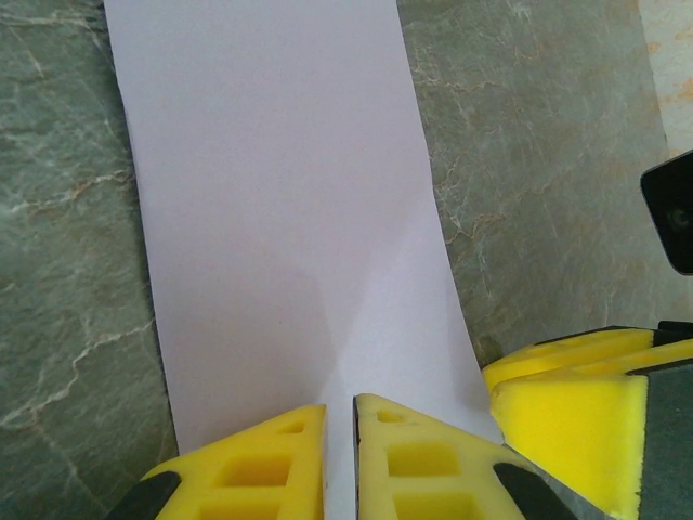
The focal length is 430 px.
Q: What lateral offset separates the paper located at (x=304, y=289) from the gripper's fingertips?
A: I'd say 1.0 cm left.
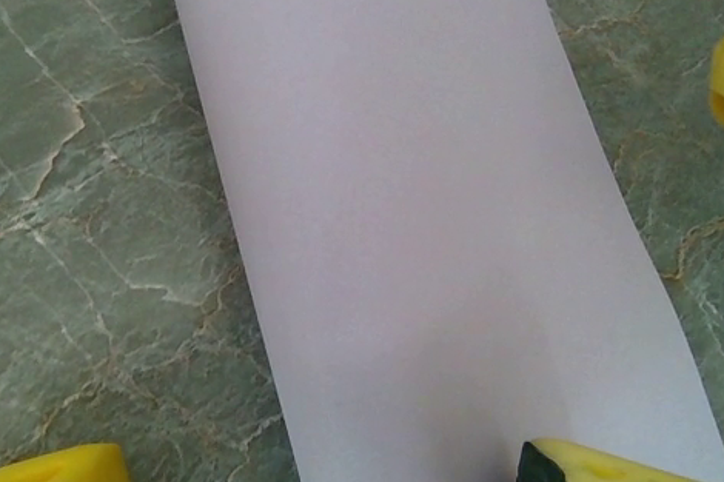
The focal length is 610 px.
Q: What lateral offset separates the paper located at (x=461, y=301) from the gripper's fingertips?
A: I'd say 2.6 cm right.
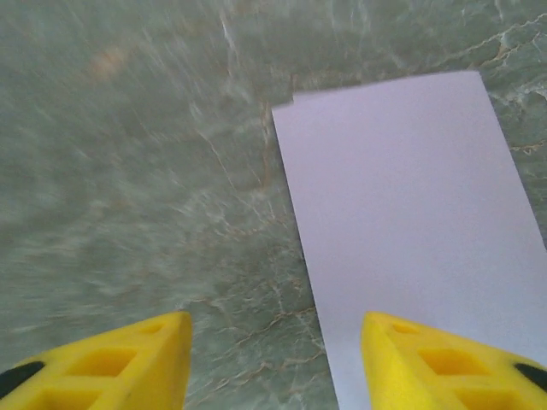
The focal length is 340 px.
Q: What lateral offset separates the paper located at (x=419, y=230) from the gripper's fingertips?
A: I'd say 6.3 cm right.
